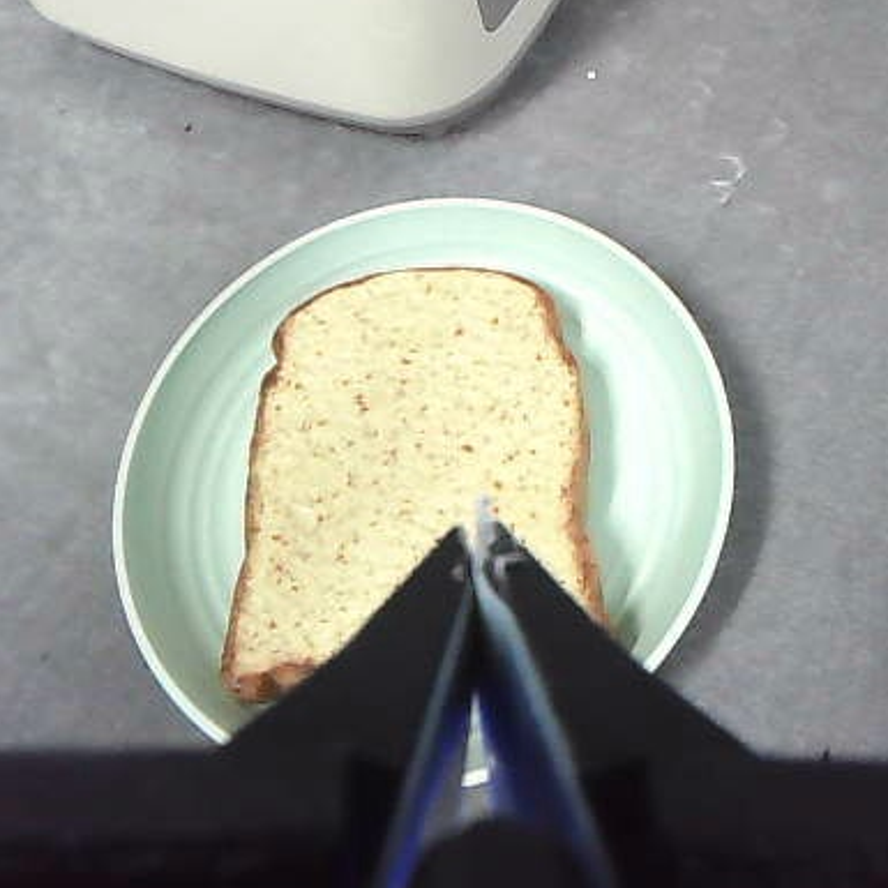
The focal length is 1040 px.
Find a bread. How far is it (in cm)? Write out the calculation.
Position in the image: (423, 395)
Edges: (247, 493), (587, 462)
Span in the image = √((587 − 247)² + (493 − 462)²) = 341 px
True span ≈ 11.0 cm
Depth = focal length × true span / span in the image = 1040 × 11.0 / 341 = 33.5 cm
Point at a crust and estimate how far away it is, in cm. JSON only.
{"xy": [238, 688], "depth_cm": 30.8}
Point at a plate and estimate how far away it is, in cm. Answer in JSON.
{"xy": [653, 384], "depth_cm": 34.7}
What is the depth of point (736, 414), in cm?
34.4
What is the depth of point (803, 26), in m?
0.417
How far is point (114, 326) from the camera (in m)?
0.412
